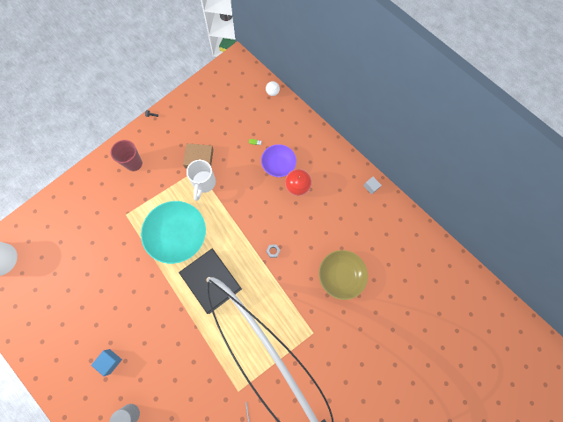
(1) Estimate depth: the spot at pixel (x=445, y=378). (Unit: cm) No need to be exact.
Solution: I'd estimate 92 centimetres.
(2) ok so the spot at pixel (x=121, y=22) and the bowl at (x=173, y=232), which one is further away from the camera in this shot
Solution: The spot at pixel (x=121, y=22).
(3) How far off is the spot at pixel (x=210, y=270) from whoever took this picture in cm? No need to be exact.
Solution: It's roughly 92 centimetres from the lens.
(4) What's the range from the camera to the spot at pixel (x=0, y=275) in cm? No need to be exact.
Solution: It's about 95 centimetres away.
